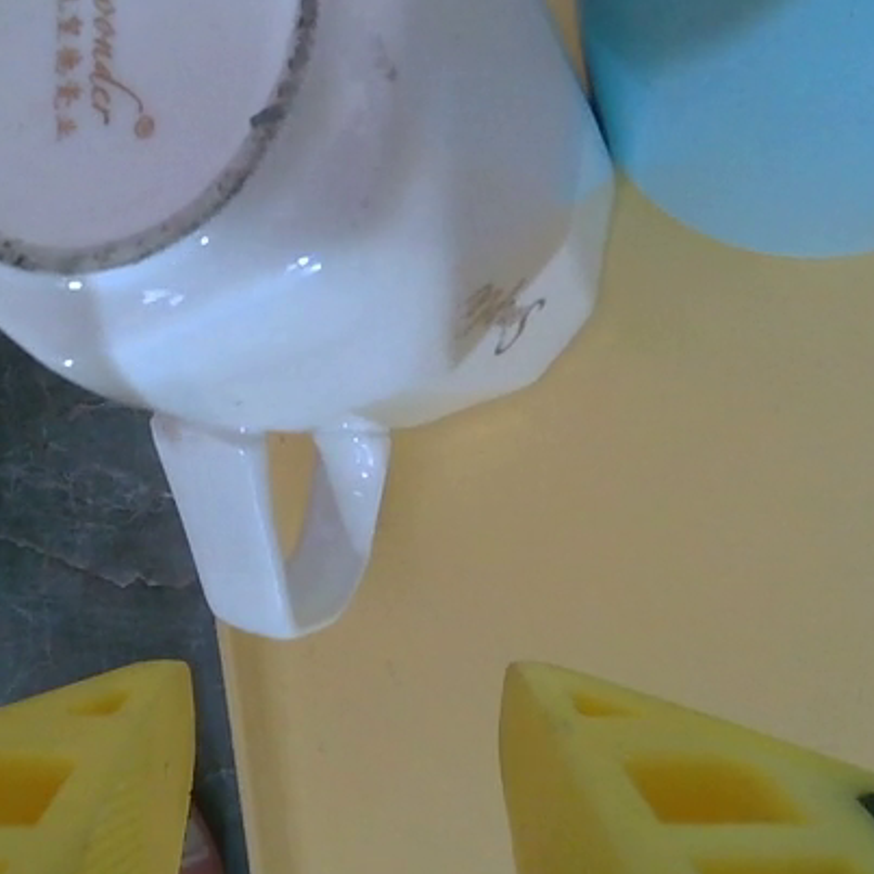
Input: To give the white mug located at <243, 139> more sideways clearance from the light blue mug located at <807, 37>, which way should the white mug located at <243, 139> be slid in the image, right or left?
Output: left
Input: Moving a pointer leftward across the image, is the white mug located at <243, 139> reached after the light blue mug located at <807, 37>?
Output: yes
